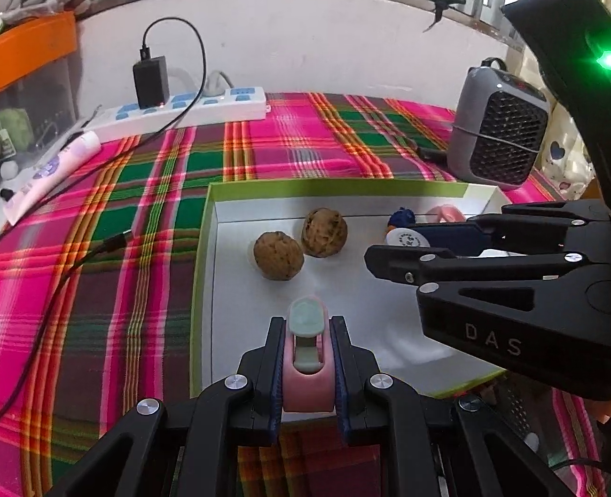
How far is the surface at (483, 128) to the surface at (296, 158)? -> 19.0 centimetres
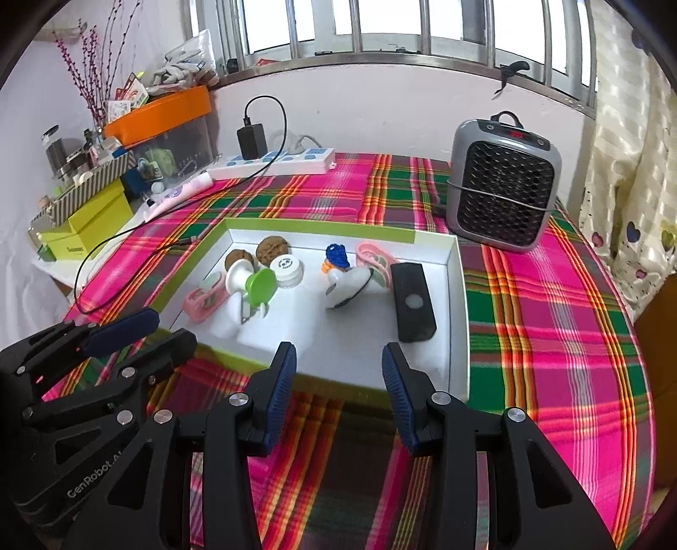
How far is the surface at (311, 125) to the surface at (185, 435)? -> 60.2 centimetres
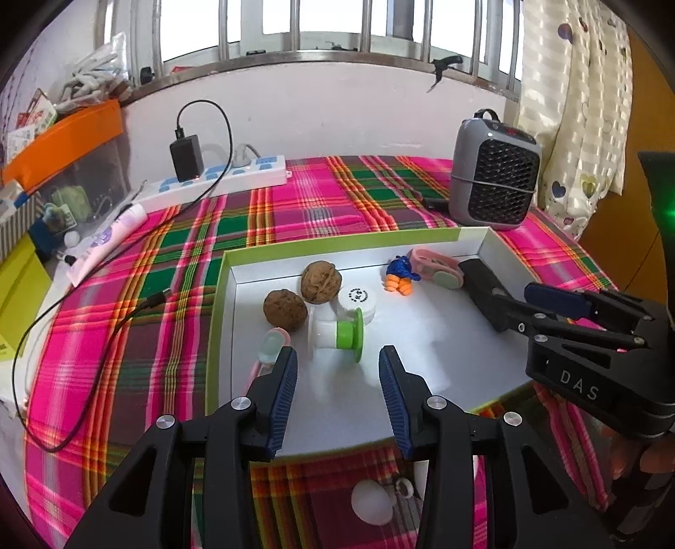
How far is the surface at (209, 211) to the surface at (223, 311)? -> 20.2 centimetres
